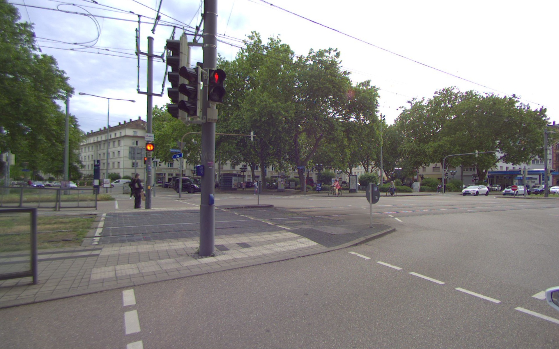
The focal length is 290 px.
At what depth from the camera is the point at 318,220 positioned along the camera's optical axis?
1023 centimetres

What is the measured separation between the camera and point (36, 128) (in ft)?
90.6

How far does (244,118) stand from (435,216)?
25577 mm

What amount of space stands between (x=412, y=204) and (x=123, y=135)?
82330 millimetres

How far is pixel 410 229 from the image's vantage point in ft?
29.0

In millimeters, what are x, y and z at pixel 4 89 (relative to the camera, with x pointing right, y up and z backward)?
(-24649, 7468, -25522)

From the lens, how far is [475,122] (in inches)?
2299

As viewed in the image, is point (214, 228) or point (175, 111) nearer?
point (175, 111)

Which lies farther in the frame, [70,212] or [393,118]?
[393,118]

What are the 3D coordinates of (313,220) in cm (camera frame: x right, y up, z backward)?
(109, -148, -994)

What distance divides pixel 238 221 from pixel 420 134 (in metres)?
68.3

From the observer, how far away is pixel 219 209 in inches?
533

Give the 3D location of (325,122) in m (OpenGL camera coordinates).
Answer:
(5.22, 6.20, -33.76)

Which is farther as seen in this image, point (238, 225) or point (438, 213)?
point (438, 213)

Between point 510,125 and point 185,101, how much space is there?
64.2 meters

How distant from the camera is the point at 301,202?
17887 millimetres

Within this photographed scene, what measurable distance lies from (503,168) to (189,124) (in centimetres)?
9231

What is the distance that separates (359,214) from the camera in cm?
1182

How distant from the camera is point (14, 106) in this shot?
2600cm

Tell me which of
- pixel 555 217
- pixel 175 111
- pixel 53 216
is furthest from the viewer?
pixel 555 217

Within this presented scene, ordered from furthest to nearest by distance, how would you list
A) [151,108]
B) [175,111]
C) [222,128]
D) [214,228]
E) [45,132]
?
1. [151,108]
2. [222,128]
3. [45,132]
4. [214,228]
5. [175,111]

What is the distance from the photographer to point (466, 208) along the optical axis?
48.6ft

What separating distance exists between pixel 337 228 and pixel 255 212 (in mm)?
5563
